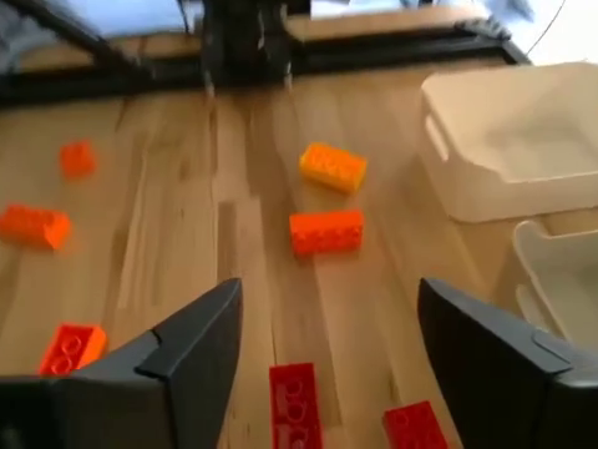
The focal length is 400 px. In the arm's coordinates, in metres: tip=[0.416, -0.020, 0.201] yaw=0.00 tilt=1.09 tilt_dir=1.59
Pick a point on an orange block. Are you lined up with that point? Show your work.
Orange block: pixel (327, 230)
Spot straight below the gripper: below the image
Gap right in the image ≈ 0.009 m
Gap up in the image ≈ 0.176 m
Image right, in the arm's axes = (cos(yaw), sin(yaw)) = (cos(0.00), sin(0.00)) = (1.000, 0.000)
Image up, in the arm's axes = (-sin(yaw), cos(yaw)) = (0.000, 1.000)
Move = gap right * image right + gap up * image up = 0.009 * (1.000, 0.000) + 0.176 * (0.000, 1.000) = (0.009, 0.176) m
New position = tip + move = (0.416, -0.020) + (0.009, 0.176) = (0.425, 0.156) m
Length of the move = sqrt(0.009^2 + 0.176^2) = 0.176 m
Lined up (within 0.02 m)? 0.176 >= 0.02, so no
